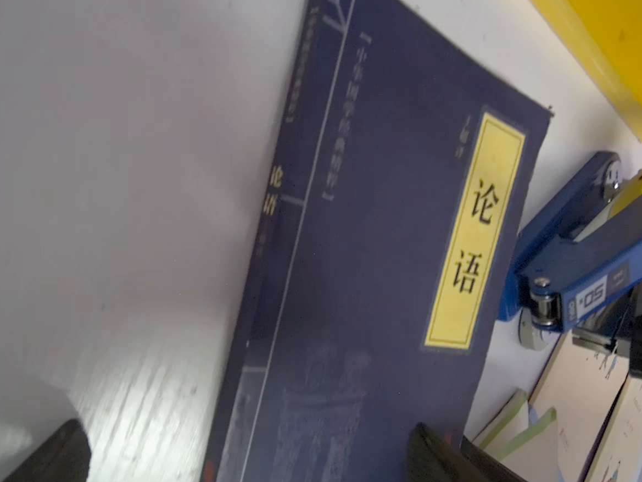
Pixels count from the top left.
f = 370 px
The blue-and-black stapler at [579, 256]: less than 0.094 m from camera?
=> No.
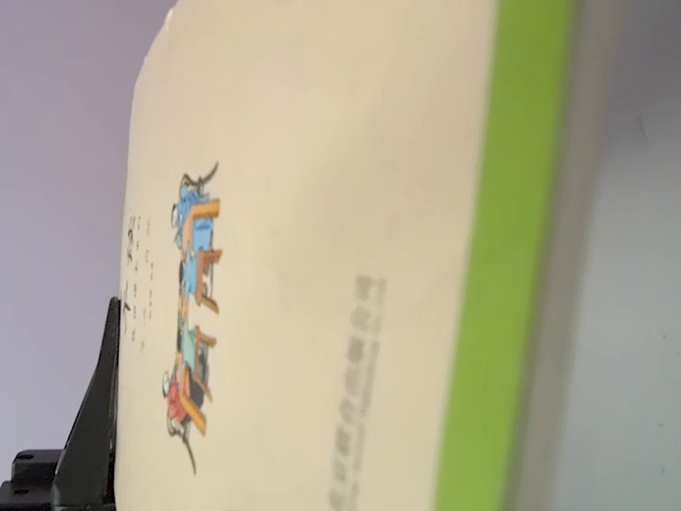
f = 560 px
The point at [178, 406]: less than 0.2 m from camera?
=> Yes.
